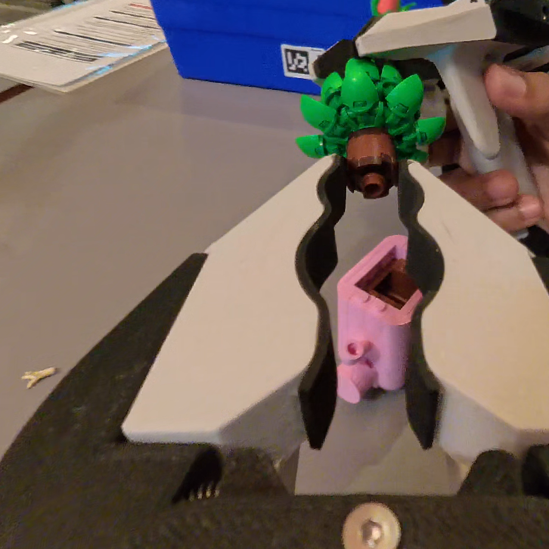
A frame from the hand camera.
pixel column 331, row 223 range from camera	10 centimeters.
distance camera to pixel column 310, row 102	14 centimeters.
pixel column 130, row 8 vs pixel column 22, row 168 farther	Pixel column 130, row 8.
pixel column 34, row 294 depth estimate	30 centimeters.
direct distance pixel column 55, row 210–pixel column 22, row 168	7 centimeters.
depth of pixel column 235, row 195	33 centimeters.
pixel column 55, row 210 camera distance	35 centimeters.
